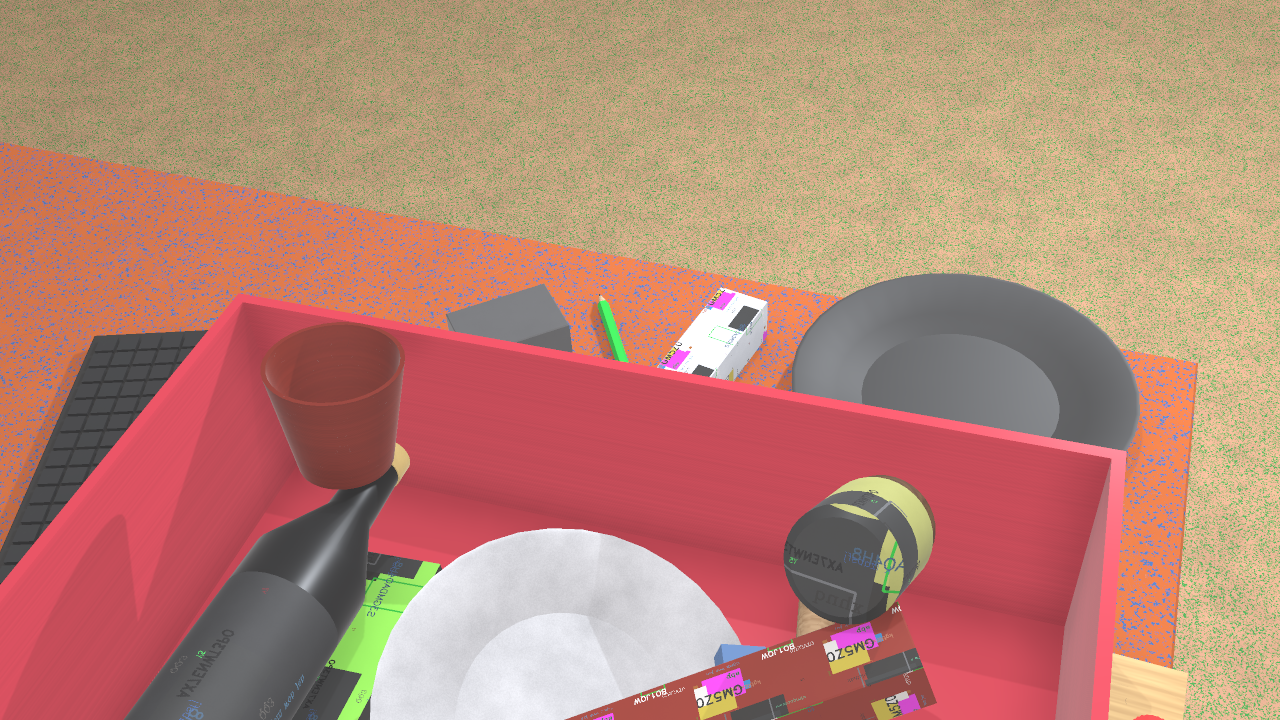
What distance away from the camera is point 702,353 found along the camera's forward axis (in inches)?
41.05

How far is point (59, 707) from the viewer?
80.0 cm

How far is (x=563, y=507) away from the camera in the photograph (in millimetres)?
963

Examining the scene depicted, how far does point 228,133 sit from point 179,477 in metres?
1.780

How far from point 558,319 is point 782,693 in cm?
40.1

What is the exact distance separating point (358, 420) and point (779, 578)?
0.319 meters

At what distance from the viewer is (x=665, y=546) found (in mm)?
949

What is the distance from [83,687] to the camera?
819 mm

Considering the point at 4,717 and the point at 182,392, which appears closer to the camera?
the point at 4,717

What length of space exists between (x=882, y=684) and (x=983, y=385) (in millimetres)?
419

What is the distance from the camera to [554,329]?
3.294 ft

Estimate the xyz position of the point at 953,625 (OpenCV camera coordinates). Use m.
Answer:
(0.212, 0.180, 0.885)

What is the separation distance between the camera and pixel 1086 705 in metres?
0.672

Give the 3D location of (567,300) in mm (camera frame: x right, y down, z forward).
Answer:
(-64, -53, 1162)

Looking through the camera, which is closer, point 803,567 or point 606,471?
point 803,567

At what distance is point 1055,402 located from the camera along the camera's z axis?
1031 millimetres

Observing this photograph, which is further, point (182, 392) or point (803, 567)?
point (182, 392)
